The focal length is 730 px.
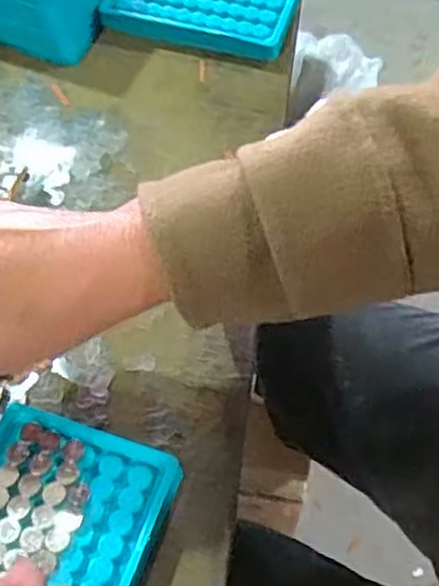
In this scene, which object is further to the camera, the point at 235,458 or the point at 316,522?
the point at 316,522

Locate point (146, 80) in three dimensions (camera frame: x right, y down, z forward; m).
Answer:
(-0.051, -0.147, 0.504)

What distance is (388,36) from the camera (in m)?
1.537

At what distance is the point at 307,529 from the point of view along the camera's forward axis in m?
1.050

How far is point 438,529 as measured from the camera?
0.485 meters

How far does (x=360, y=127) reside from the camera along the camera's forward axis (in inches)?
11.76

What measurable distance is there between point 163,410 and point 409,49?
4.431ft

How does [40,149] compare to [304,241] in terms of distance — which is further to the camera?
[40,149]

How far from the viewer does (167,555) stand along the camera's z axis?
34.3 centimetres

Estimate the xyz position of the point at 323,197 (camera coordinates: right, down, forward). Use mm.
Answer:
(41, -38, 290)

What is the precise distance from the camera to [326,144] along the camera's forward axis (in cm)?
29.4

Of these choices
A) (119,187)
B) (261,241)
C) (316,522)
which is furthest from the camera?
(316,522)

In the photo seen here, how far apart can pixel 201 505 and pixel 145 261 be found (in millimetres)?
135

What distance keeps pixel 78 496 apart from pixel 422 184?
212mm

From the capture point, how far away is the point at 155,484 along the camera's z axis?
0.349m

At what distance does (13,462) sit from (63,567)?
5.8cm

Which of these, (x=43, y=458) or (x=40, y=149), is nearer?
(x=43, y=458)

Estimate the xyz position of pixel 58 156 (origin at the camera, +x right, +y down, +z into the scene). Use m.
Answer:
(-0.104, -0.088, 0.469)

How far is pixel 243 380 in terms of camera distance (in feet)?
1.298

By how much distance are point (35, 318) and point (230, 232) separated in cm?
8.5

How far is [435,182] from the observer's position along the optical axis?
29.7cm

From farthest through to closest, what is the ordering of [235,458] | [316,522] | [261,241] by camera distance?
[316,522] → [235,458] → [261,241]

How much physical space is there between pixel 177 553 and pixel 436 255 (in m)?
0.181
